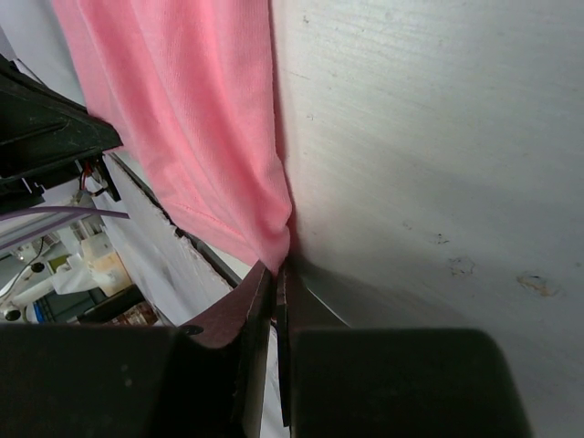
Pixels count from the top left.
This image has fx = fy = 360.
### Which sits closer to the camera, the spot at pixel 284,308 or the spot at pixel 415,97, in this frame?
The spot at pixel 415,97, by the look of it.

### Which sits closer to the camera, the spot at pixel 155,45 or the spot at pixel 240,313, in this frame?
The spot at pixel 240,313, by the look of it.

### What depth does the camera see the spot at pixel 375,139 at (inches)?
Approximately 3.2 in.

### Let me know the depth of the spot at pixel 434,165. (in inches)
Depth: 2.9 in.

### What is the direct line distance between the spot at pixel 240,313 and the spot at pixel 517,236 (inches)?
Just about 2.4 in.

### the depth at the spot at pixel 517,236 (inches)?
I'd say 2.6 in.

